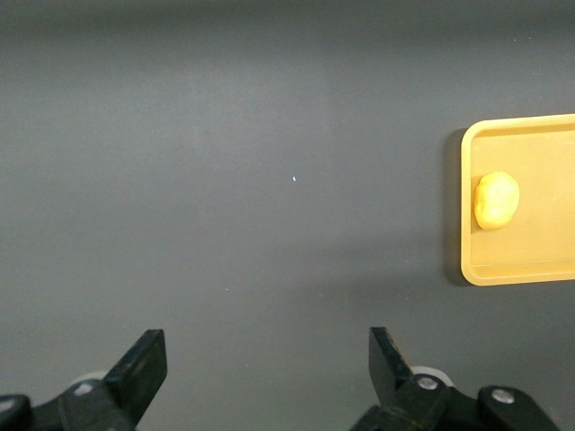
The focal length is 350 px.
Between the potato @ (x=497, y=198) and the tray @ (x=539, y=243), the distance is 0.139 m.
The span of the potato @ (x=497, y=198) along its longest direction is 0.086 m.
